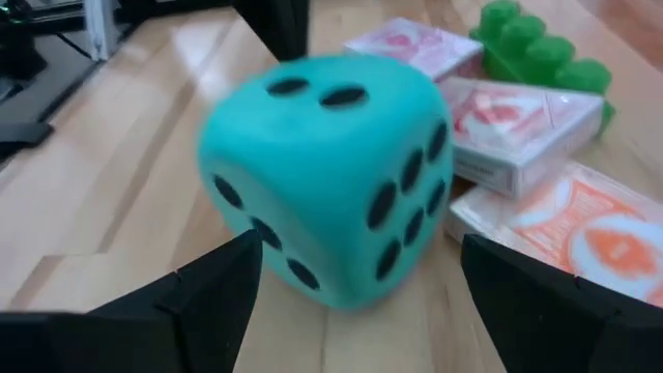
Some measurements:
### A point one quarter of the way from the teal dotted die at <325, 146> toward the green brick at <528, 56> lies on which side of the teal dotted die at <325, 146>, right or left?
right

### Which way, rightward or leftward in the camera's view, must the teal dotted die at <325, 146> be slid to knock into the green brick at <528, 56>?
rightward

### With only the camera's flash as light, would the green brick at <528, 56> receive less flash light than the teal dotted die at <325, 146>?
yes

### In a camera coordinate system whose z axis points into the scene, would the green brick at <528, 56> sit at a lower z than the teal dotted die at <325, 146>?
no

